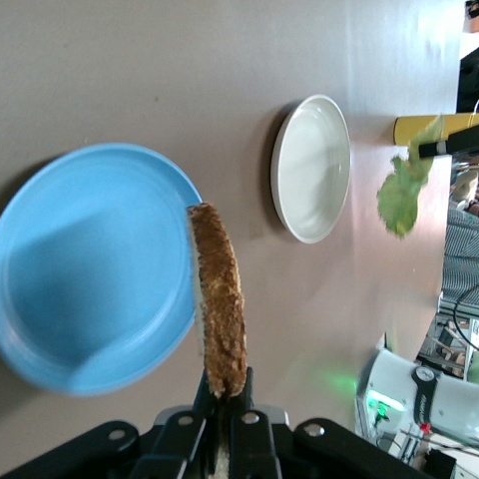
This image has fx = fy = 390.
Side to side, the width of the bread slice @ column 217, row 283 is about 0.7 inches.
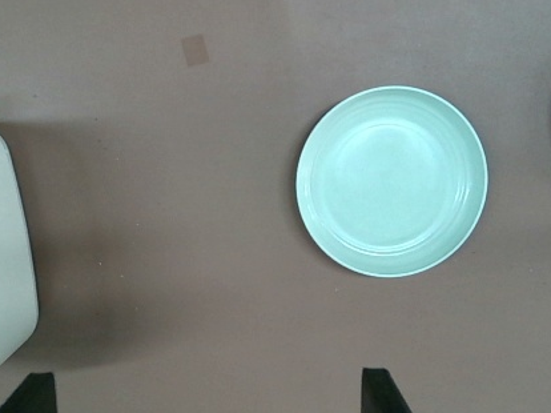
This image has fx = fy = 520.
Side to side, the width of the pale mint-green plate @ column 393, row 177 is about 7.8 inches.
